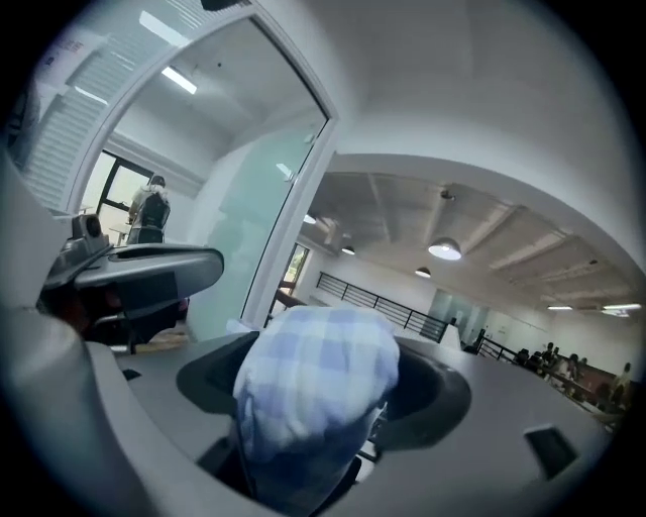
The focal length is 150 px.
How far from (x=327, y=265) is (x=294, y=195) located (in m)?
5.945

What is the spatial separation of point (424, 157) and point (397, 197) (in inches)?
111.83

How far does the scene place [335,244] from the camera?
4.016 m

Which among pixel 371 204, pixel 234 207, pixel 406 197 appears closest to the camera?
pixel 234 207

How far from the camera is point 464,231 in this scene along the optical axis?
131.00 inches

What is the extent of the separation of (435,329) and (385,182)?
5384 millimetres

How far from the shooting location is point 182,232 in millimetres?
1783

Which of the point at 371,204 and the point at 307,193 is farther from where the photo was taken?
the point at 371,204

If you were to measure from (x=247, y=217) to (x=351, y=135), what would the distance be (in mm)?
1040

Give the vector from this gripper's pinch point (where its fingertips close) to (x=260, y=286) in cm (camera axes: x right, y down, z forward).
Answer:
(-38.5, 12.1, 79.9)

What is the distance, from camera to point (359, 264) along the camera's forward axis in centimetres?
618.9

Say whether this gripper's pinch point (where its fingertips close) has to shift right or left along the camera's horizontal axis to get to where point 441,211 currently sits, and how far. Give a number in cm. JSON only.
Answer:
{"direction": "right", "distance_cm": 284.6}

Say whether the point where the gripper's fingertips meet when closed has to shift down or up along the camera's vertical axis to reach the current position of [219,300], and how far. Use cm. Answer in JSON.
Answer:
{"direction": "down", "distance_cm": 27.0}

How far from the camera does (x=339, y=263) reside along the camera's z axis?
6534 mm

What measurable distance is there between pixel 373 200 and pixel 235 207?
328.5 cm

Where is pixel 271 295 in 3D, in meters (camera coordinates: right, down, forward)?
(-0.350, 0.246, 0.969)

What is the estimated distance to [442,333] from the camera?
174.25 inches

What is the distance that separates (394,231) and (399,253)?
1.042m

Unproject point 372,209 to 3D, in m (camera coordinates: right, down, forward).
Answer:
(1.360, -1.352, 4.004)

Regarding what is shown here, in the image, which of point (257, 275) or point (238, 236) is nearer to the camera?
point (257, 275)

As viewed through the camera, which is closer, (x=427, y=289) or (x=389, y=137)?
(x=389, y=137)

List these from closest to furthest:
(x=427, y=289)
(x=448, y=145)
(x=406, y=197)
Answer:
(x=448, y=145), (x=406, y=197), (x=427, y=289)

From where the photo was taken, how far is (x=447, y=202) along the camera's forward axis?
9.084 ft

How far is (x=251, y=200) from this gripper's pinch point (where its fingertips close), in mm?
1172

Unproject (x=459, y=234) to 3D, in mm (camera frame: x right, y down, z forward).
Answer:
(3980, -693, 3576)

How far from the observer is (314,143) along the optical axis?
0.880 meters

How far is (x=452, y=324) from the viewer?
169.21 inches
